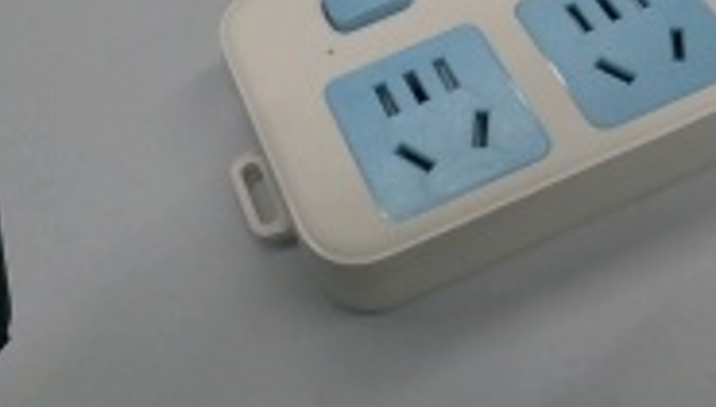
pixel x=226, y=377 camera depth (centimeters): 17.6
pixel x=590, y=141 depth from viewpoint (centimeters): 15.5
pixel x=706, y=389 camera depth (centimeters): 16.2
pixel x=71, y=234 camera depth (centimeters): 19.5
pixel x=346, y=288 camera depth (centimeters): 16.5
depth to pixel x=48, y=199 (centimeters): 20.0
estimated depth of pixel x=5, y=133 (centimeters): 21.0
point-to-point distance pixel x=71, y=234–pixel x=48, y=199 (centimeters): 1.2
